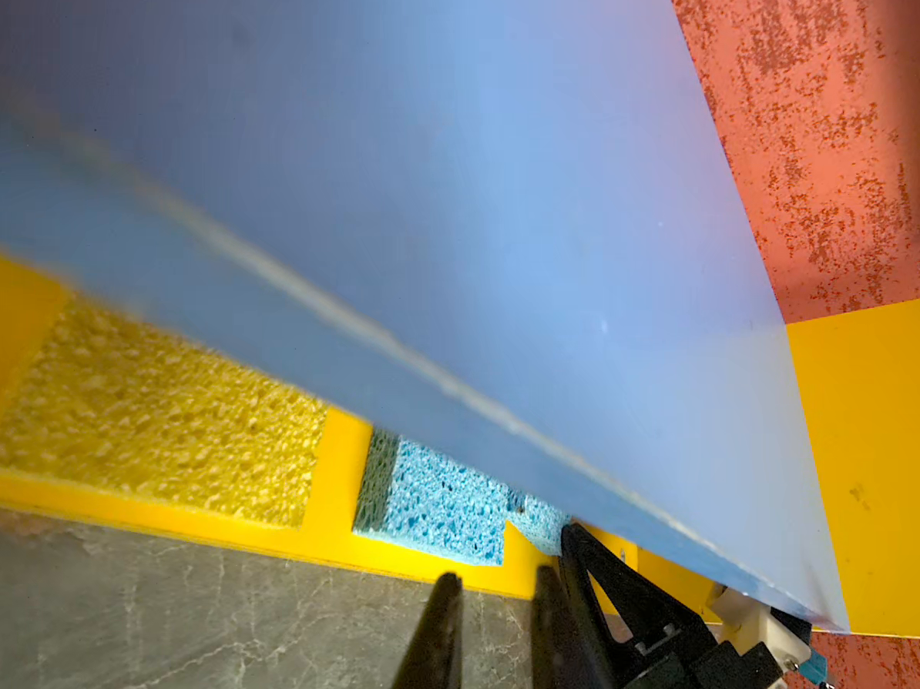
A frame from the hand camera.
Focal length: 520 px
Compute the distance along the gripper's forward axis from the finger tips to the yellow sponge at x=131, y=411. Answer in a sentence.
The axial distance from the jaws to the yellow sponge at x=131, y=411 is 3.7 cm.
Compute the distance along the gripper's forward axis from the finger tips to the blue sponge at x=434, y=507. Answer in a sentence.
The axial distance from the jaws to the blue sponge at x=434, y=507 is 8.4 cm.
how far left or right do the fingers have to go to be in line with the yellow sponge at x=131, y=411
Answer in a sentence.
To be in line with the yellow sponge at x=131, y=411, the fingertips should slide 8.7 cm to the left.
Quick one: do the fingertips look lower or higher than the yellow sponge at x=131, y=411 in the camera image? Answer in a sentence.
In the camera image, the fingertips appear lower than the yellow sponge at x=131, y=411.
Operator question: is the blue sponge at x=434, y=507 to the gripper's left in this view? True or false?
True
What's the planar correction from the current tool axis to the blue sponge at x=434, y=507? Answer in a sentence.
It's 2.5 cm to the left and 7.1 cm down in the gripper's frame.
